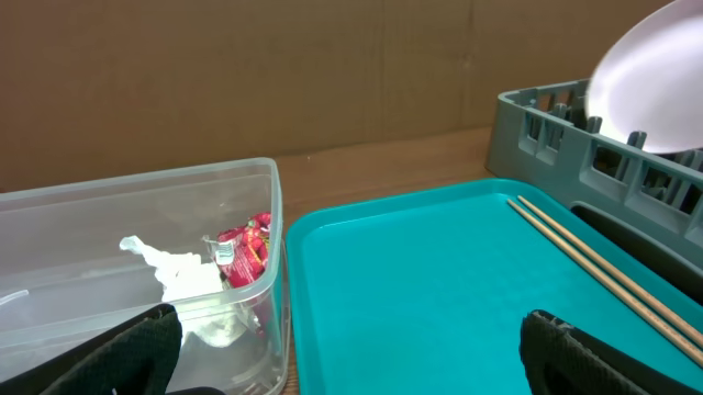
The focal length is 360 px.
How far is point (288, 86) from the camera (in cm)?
55.8
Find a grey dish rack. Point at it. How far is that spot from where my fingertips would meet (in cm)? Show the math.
Where the fingertips would meet: pixel (349, 324), depth ≈ 9.5 cm
Grey dish rack: pixel (631, 190), depth ≈ 31.8 cm
Forward = object depth - fingertip depth = 31.8 - 9.5 = 22.3 cm
Right of the fingertips ≈ 25.1 cm
Down from the fingertips ≈ -4.1 cm
Straight-line distance = √(forward² + right² + down²) = √(22.3² + 25.1² + (-4.1)²) = 33.8 cm
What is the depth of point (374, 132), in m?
0.62
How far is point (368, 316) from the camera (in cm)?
29.8
